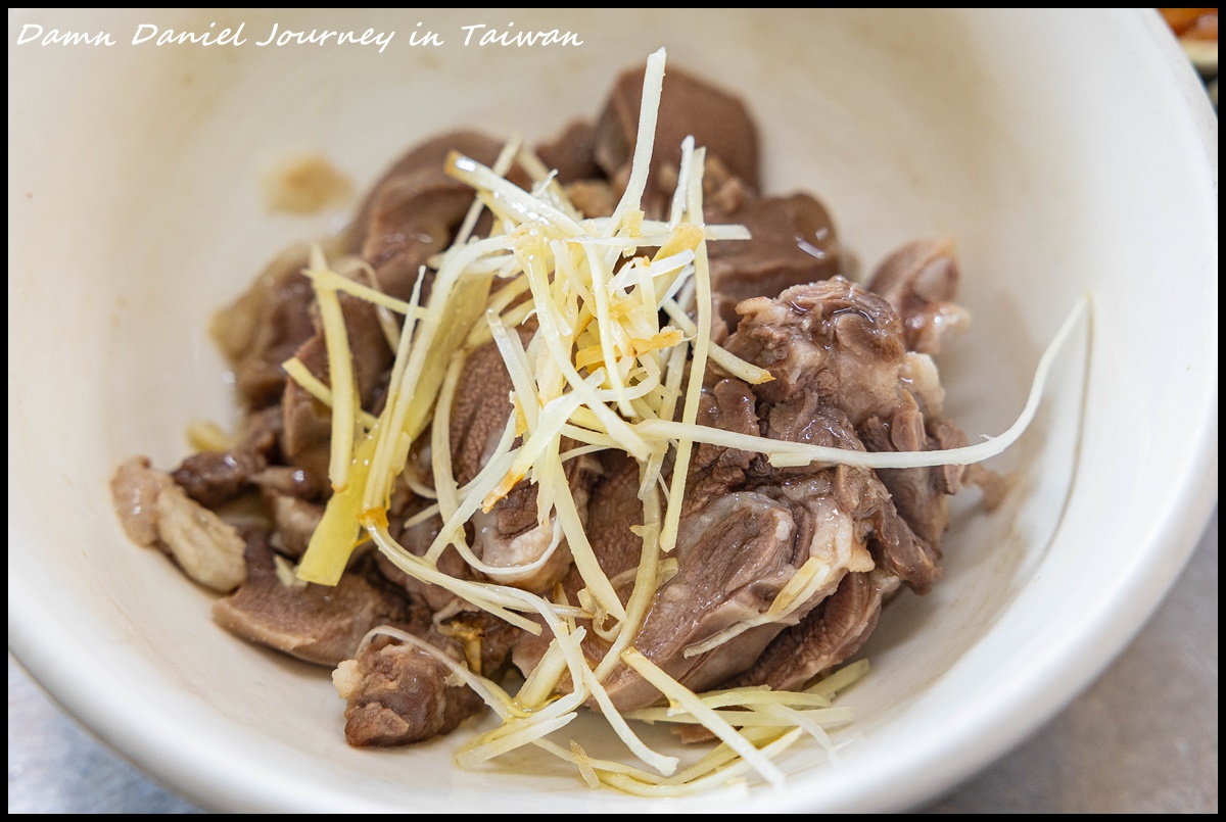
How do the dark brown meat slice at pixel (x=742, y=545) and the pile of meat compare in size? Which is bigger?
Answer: The pile of meat.
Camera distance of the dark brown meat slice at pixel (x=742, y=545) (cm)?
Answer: Roughly 13.4 centimeters.
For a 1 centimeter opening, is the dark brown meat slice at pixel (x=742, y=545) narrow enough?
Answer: No.
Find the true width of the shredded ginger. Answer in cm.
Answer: Roughly 7.8 centimeters.
